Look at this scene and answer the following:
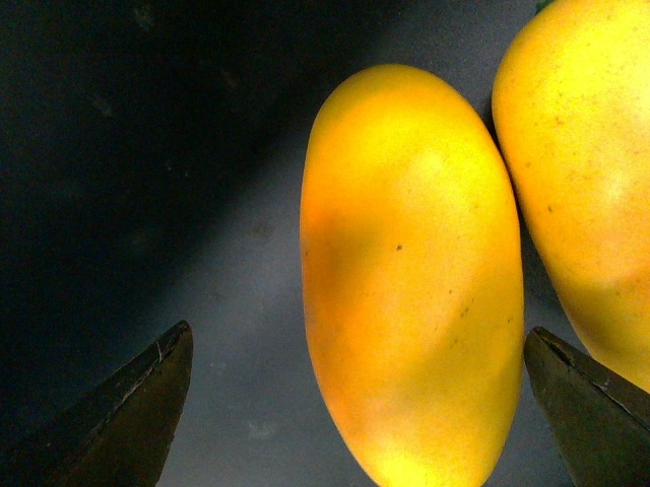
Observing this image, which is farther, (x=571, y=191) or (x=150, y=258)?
(x=150, y=258)

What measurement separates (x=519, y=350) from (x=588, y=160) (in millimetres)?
46

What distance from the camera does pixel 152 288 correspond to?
0.16 m

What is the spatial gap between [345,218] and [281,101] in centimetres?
6.2

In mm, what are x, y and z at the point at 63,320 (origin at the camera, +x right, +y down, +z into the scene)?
(-113, 31, 172)

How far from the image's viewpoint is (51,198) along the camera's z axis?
0.501 feet

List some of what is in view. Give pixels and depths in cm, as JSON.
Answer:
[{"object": "mango", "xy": [412, 274], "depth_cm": 8.4}, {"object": "dark table", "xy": [152, 153], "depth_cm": 14.2}]

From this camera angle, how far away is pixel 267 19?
0.405 feet

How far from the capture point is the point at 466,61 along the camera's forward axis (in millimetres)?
117

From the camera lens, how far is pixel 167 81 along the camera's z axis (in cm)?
13.3

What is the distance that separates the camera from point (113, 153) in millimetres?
144

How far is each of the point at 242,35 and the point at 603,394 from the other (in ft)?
0.43

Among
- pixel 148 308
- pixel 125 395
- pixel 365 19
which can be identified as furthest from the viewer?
pixel 148 308

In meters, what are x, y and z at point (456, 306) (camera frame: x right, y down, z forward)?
(0.028, 0.012, 0.086)

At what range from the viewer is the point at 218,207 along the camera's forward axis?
0.14m

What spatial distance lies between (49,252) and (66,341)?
0.04m

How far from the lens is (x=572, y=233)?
0.09 m
